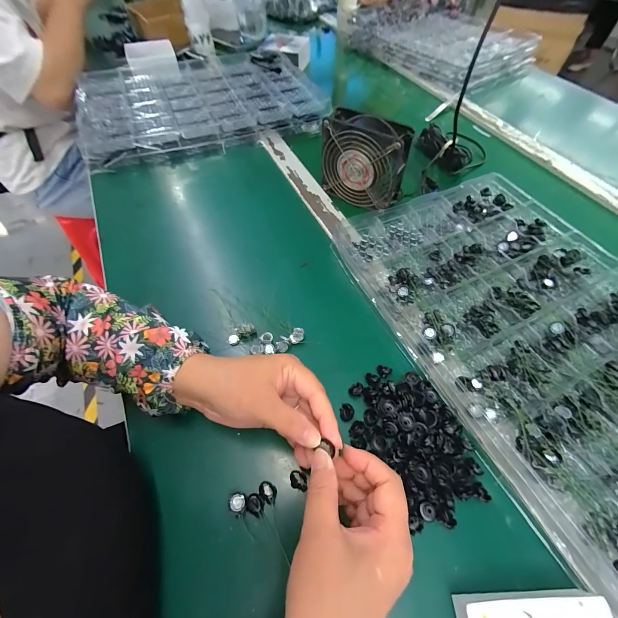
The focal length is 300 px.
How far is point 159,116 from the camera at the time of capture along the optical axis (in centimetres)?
56.6

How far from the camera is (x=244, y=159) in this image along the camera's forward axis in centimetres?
55.9

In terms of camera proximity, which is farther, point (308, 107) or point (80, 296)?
point (308, 107)

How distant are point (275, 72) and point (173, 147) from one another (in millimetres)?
361

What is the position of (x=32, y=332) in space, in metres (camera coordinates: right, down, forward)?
(-0.214, 0.018, 0.231)

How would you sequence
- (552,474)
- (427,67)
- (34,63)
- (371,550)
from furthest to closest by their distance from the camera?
(427,67) → (34,63) → (552,474) → (371,550)

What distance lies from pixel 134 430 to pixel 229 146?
0.503m

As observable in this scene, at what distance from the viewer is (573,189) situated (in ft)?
1.678

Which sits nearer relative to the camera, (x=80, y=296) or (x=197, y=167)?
(x=80, y=296)

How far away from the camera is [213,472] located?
311 millimetres

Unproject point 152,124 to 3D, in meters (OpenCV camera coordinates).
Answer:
(-0.293, -0.346, 0.557)

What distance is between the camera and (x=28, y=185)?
2.801 feet

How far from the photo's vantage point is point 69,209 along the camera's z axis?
93.6 cm

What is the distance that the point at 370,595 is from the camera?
0.160 metres

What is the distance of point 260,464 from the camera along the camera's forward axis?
319 mm

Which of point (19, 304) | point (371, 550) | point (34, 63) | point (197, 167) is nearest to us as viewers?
point (371, 550)

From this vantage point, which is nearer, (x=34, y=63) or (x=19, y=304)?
(x=19, y=304)

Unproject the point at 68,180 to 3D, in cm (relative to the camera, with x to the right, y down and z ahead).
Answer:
(-70.6, -37.7, 87.4)

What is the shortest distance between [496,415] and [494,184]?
36.8cm

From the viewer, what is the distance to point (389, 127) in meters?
0.399

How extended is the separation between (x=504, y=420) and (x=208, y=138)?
60.7 cm

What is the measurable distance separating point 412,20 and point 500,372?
1.171 metres

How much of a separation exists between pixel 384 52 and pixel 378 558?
114.1 cm
